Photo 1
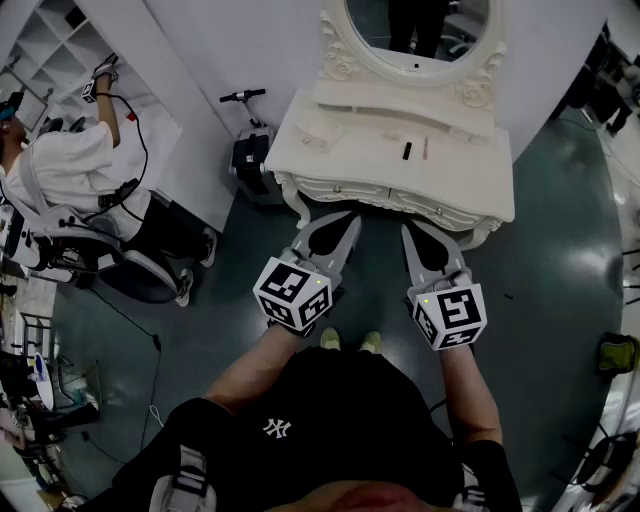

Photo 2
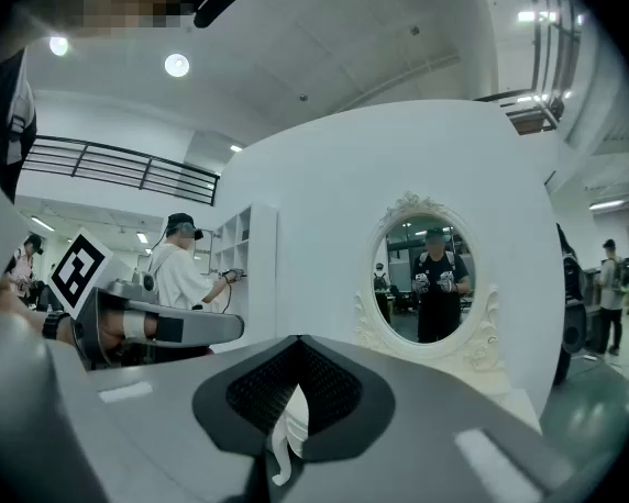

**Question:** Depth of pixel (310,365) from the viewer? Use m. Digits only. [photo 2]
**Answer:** 0.09

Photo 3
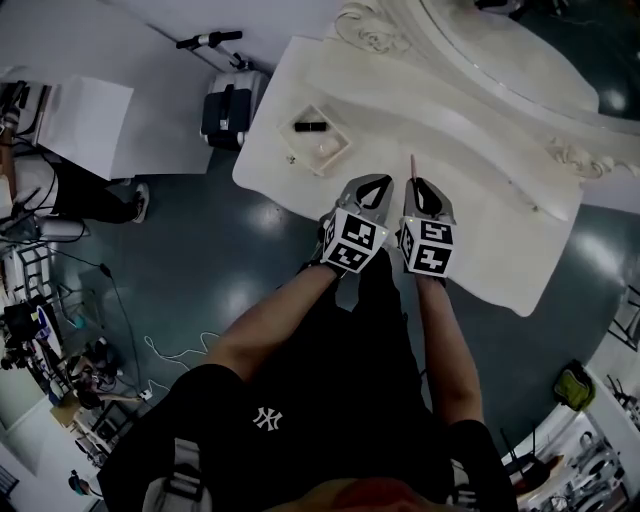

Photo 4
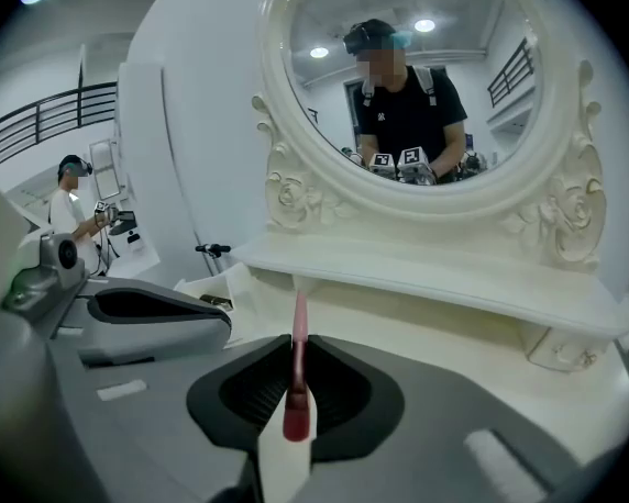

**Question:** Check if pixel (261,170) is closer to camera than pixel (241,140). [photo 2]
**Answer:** yes

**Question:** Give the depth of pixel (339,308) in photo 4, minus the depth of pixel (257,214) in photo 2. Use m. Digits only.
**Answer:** -1.03

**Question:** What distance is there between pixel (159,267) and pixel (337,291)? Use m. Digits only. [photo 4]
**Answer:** 0.94

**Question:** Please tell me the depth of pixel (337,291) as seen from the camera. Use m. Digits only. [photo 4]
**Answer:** 0.32

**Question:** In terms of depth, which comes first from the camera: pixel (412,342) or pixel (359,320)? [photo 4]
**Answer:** pixel (412,342)

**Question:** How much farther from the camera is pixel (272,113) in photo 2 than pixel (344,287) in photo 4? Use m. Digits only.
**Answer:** 3.57

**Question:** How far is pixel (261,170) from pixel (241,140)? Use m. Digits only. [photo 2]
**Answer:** 3.10

